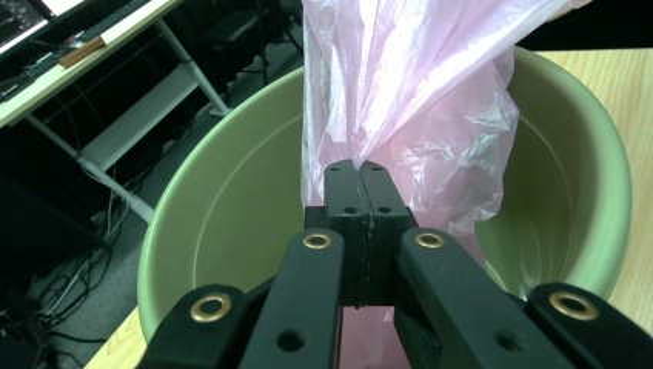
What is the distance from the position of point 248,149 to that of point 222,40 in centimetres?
176.4

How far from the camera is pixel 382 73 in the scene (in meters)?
0.115

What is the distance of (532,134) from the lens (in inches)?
6.42

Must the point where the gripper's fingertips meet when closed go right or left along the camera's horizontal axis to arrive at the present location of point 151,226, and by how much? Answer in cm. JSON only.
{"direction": "left", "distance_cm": 10.5}

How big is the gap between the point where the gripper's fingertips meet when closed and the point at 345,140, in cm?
2.2

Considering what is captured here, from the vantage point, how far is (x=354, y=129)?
0.372ft

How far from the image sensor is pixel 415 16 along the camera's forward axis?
0.394ft

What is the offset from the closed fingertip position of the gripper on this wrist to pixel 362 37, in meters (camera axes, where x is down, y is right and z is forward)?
(-0.060, 0.003, 0.009)

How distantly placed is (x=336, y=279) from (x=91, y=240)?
1721 mm

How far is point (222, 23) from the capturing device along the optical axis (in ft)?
6.398

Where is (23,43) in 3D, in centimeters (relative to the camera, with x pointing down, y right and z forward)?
(-56.0, -120.1, 132.3)

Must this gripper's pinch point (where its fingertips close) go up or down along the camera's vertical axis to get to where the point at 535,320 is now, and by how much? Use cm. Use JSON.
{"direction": "down", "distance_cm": 1.7}

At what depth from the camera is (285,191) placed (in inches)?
10.17

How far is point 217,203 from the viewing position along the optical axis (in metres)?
0.224

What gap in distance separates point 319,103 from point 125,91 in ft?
6.529

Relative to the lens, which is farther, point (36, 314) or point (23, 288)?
point (23, 288)

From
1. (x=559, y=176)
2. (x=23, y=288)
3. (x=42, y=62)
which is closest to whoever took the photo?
(x=559, y=176)

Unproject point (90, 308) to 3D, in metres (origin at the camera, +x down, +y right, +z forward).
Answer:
(0.533, -1.005, 1.414)

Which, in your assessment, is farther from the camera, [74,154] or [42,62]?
[74,154]

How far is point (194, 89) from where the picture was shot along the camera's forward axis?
6.876 feet

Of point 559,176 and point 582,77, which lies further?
point 582,77

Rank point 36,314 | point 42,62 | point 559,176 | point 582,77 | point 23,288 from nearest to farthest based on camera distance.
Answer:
point 559,176 → point 582,77 → point 42,62 → point 36,314 → point 23,288

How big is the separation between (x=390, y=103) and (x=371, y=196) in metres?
0.036

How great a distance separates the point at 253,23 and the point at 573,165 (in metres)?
1.942

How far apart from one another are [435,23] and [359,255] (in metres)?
0.088

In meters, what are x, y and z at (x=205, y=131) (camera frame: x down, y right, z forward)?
(-0.320, -0.728, 2.029)

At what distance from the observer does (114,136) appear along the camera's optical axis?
1.681 metres
